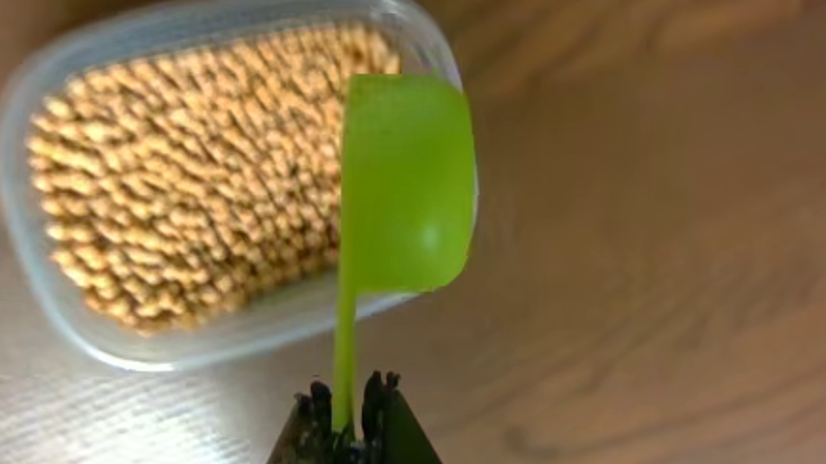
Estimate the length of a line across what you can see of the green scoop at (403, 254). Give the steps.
Real size ≈ 2.3 cm
Opposite edges: (339, 252), (466, 256)
Apparent size = √((466 - 339)² + (256 - 252)²) = 127 px
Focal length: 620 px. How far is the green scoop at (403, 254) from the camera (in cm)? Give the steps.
Depth = focal length · real size / apparent size = 620 · 2.3 / 127 = 11.2 cm
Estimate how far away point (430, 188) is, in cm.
10.7
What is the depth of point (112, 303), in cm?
21.2
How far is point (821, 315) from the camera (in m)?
0.393
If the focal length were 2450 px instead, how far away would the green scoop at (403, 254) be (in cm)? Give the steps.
Depth = focal length · real size / apparent size = 2450 · 2.3 / 127 = 44.4 cm
